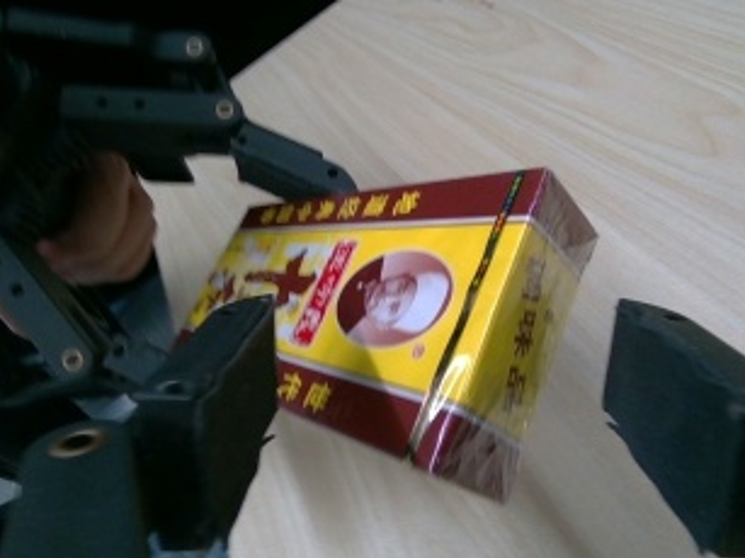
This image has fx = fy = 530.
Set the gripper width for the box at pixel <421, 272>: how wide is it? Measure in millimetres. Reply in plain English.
The box at pixel <421, 272> has a width of 59 millimetres.

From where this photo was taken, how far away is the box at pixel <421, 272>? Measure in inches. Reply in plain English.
The range from the camera to the box at pixel <421, 272> is 4.4 inches.

